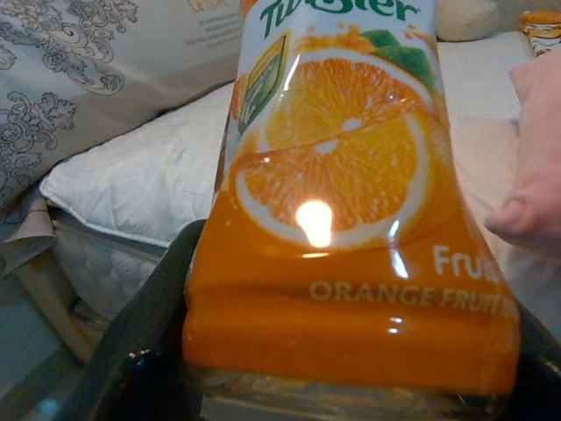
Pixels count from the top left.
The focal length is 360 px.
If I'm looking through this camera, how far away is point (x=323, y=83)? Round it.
7cm

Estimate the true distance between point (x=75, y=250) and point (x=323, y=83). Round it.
64cm

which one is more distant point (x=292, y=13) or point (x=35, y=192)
point (x=35, y=192)

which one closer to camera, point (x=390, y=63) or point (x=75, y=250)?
point (x=390, y=63)

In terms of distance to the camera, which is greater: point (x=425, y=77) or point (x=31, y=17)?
point (x=31, y=17)

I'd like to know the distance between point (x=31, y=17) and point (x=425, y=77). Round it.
82cm

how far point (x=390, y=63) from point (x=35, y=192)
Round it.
72cm

